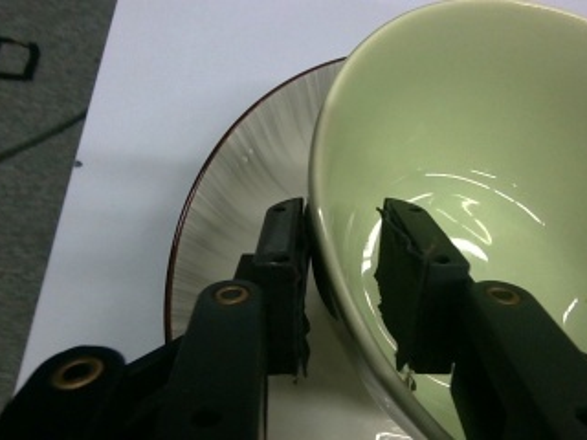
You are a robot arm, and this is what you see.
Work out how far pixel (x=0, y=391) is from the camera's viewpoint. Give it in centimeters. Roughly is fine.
63
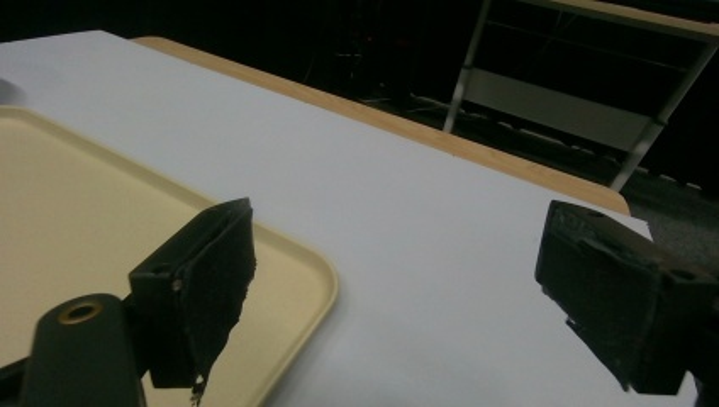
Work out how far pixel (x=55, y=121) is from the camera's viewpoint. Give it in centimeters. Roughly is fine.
33
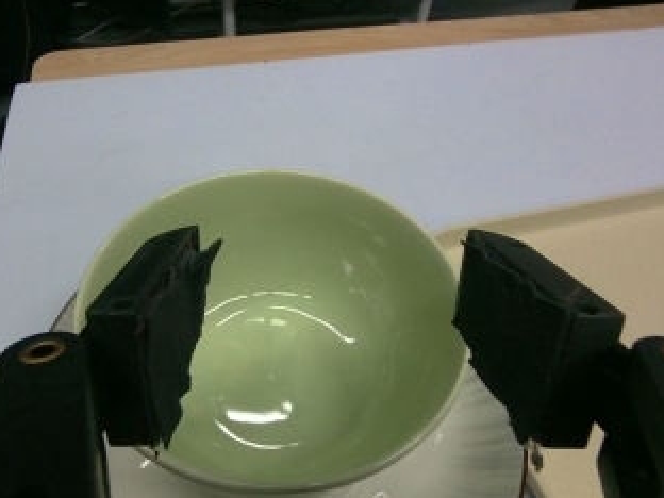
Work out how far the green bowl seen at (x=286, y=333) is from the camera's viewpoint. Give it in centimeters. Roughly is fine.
21
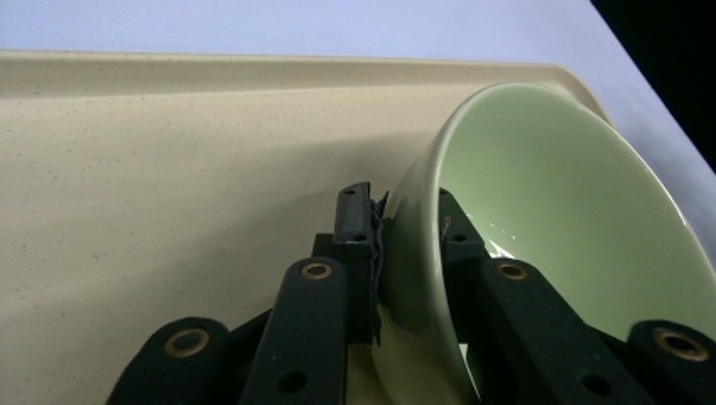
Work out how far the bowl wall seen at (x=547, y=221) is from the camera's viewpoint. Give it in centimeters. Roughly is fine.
18
